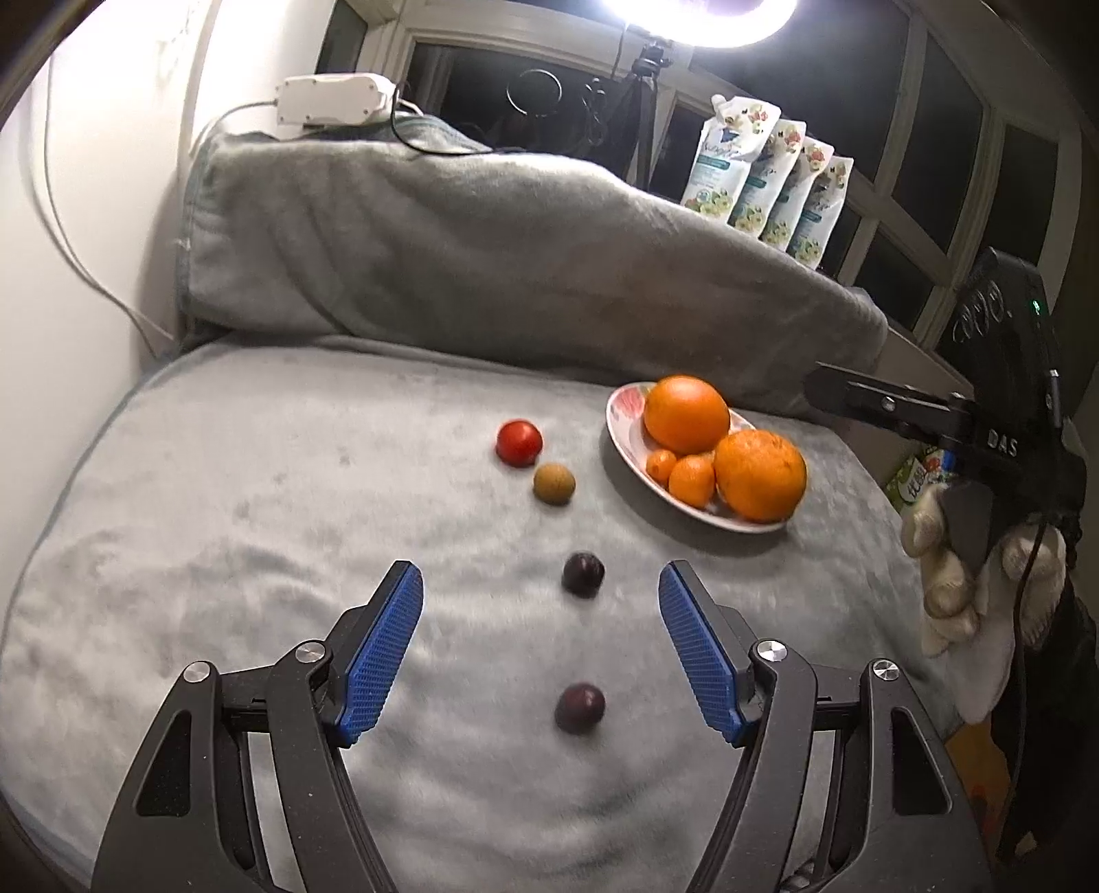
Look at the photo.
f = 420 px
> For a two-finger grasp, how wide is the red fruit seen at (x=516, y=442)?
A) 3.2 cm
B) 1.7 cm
A) 3.2 cm
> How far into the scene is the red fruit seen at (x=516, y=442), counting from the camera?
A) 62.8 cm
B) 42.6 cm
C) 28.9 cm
C) 28.9 cm
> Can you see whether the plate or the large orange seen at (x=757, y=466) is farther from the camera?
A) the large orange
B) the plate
B) the plate
